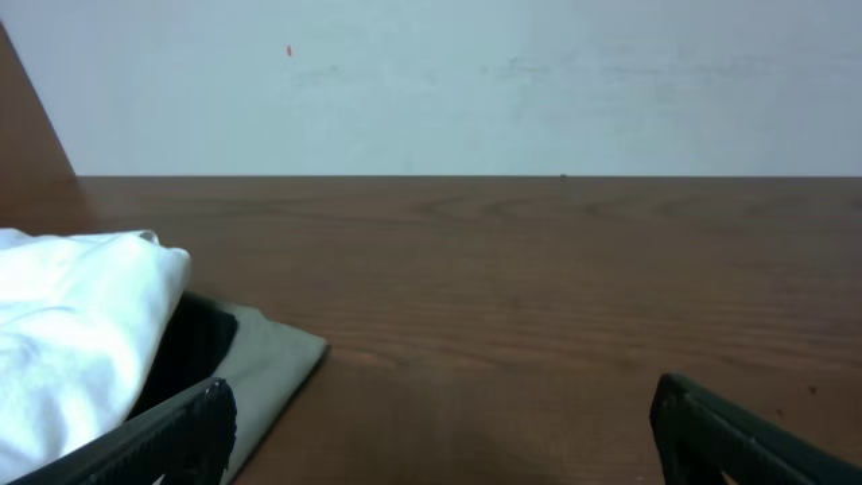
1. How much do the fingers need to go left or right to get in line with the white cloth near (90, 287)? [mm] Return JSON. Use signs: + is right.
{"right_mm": -180}
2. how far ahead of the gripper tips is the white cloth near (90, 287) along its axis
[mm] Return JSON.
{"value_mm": 122}
